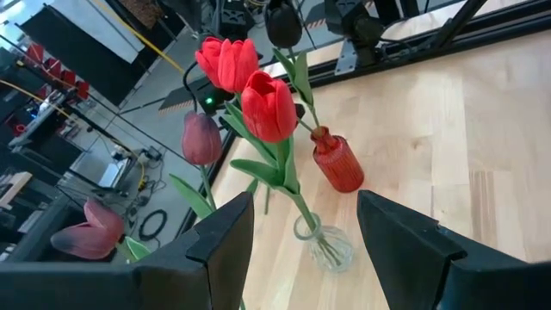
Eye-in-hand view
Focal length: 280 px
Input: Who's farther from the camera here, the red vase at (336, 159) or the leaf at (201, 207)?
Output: red vase
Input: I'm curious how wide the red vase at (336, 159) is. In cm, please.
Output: 5.5
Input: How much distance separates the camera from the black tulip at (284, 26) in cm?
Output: 25.4
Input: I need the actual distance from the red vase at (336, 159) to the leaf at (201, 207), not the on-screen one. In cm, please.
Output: 23.9
